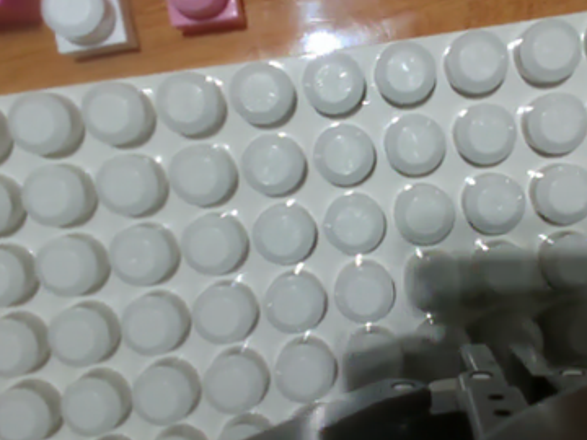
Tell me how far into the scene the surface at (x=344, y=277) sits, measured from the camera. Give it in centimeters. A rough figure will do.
33 cm.

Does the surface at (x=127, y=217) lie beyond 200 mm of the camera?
Yes.

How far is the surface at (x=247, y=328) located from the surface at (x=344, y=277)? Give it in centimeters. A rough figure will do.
5 cm.

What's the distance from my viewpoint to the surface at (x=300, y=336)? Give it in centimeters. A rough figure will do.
34 cm.

